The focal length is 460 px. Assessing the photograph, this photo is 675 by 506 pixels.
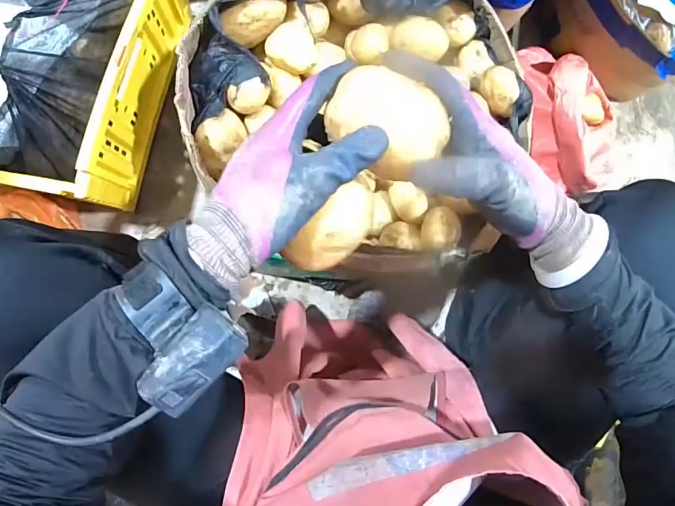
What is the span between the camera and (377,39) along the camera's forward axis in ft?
1.97

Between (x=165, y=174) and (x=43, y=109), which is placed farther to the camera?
(x=165, y=174)

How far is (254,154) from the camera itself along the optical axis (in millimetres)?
290

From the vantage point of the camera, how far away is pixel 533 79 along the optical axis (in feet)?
2.23

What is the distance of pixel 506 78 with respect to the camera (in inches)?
21.53

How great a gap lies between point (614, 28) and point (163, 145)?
852 mm

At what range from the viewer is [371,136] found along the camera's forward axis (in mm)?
291

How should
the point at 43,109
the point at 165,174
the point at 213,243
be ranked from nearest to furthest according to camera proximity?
the point at 213,243 < the point at 43,109 < the point at 165,174

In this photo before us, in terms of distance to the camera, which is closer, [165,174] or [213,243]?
[213,243]

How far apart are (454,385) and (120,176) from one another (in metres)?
0.57

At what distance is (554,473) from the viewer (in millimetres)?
265

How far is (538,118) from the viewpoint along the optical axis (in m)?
0.67

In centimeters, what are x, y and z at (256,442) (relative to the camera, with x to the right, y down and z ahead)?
(-7.5, 18.0, 40.0)

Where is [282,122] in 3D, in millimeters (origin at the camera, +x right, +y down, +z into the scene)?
(-36, -89, 299)

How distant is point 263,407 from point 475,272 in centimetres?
39.7

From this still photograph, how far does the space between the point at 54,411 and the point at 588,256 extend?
15.40 inches

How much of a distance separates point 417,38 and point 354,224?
14.70 inches

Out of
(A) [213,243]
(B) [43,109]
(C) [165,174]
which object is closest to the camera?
(A) [213,243]

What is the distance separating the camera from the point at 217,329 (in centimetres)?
24.3

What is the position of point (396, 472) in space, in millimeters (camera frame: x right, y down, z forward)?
(43, 153, 290)

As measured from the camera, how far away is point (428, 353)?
1.812 feet

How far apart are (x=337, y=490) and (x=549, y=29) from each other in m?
0.93
